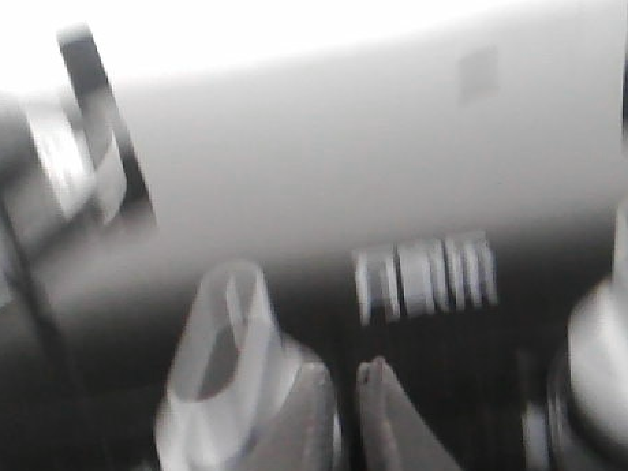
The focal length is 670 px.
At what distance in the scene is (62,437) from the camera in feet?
0.726

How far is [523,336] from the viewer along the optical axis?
219mm

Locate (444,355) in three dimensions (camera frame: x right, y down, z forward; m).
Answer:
(0.043, 0.039, 0.220)

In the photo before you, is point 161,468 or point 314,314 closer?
point 161,468

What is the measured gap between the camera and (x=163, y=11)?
1.943 feet

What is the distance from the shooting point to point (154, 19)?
59.3 centimetres

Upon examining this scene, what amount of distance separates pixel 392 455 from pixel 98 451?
0.154 m

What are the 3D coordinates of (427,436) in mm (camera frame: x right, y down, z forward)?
(15, 27, 90)

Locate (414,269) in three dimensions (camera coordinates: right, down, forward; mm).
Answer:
(40, 14, 268)

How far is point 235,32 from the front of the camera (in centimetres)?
60.2

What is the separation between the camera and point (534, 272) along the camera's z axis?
0.818ft

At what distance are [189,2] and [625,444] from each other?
1.725ft

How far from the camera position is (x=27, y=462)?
0.708 ft

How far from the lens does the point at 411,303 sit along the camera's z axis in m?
0.249

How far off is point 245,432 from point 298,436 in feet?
0.406

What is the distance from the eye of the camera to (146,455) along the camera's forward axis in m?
0.208

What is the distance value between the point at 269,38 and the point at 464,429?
0.479m

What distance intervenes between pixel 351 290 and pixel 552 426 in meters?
0.099

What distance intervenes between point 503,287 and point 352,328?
0.188 ft
